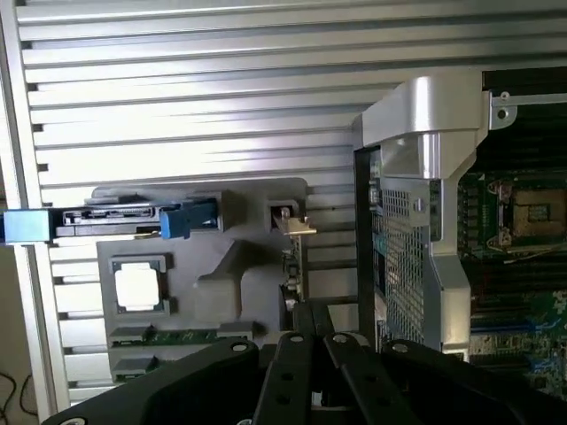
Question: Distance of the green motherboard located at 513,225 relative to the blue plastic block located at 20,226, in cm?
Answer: 40.7 cm

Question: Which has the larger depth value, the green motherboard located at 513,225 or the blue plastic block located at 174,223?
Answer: the green motherboard

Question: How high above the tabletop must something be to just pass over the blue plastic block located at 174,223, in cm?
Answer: 16.7 cm

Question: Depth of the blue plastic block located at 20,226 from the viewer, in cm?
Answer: 19.8 cm

